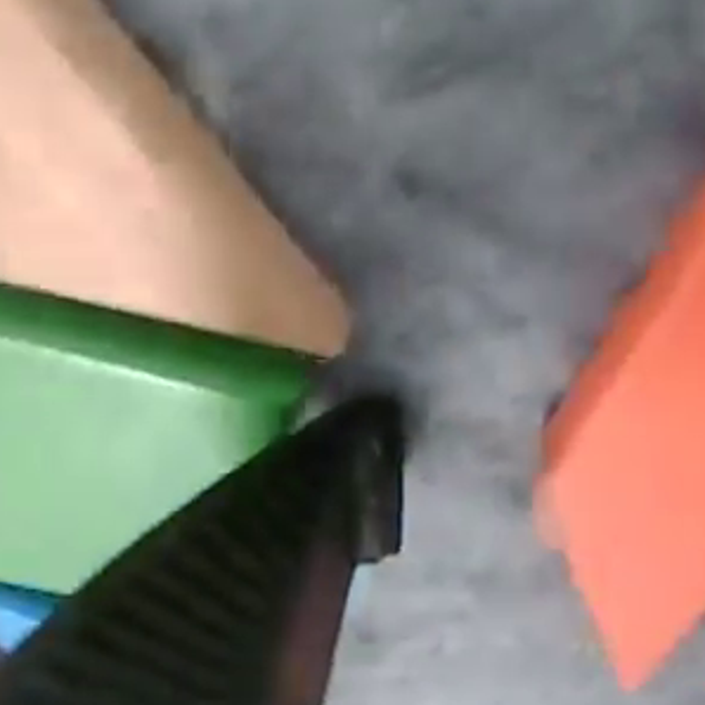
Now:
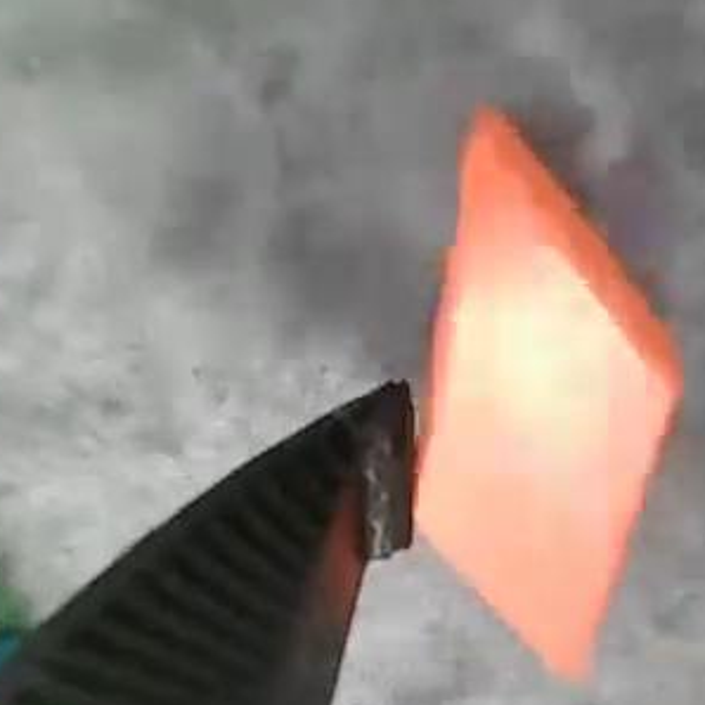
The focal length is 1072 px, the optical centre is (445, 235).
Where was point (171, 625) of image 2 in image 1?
on the gripper
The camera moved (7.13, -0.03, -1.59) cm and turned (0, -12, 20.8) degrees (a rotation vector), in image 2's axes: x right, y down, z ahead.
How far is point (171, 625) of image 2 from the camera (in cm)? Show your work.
Match in image 1: it moves with the camera, so can't triangulate
Estimated depth ≈ 8.9 cm
